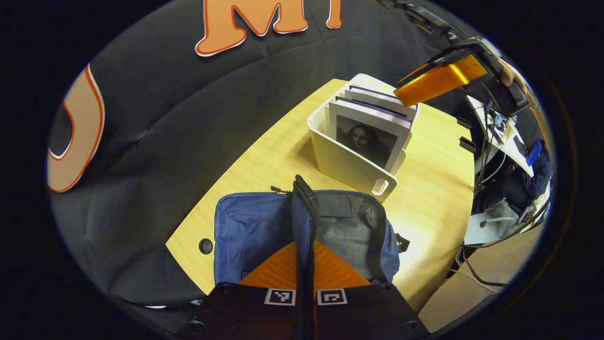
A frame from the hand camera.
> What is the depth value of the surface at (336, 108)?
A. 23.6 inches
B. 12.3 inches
B
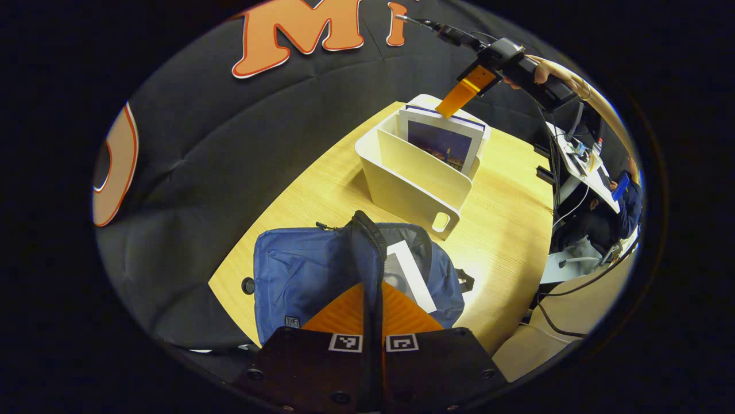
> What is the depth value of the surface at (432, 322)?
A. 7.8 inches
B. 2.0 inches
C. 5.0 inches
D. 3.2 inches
D
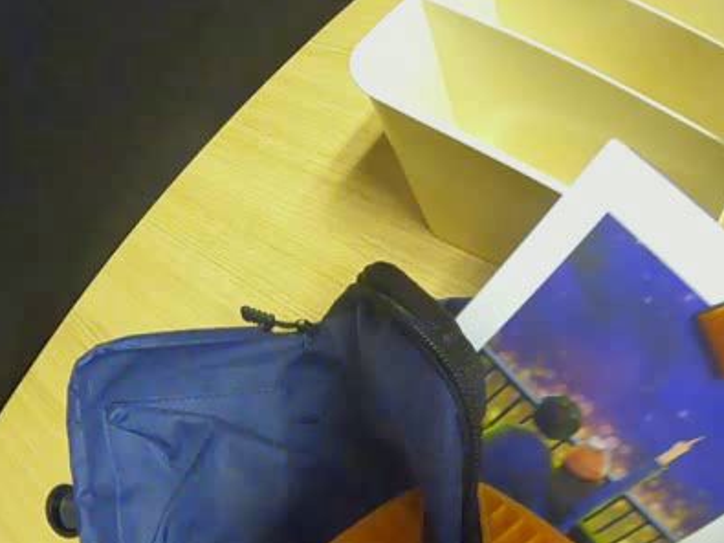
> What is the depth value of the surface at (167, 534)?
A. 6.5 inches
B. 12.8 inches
B
